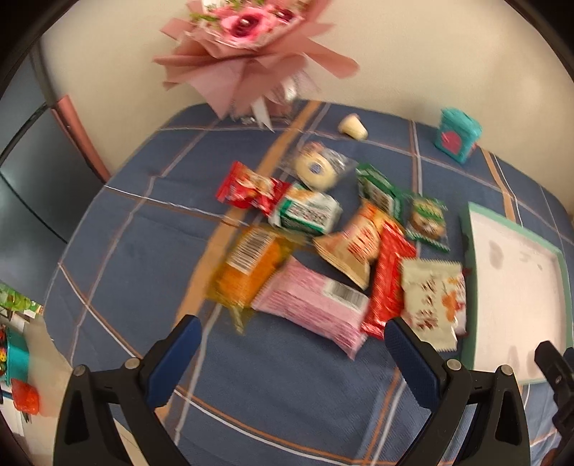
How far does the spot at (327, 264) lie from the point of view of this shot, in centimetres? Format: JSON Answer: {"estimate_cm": 25.7}
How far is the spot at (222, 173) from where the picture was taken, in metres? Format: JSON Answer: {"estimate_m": 0.350}
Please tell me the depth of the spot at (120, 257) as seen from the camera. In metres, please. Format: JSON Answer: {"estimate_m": 0.288}
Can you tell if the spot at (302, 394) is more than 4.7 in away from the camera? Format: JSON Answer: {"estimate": true}
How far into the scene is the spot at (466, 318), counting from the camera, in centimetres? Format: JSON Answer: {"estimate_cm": 19.2}
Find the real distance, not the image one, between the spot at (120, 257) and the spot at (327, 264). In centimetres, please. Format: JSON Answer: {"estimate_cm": 33.0}
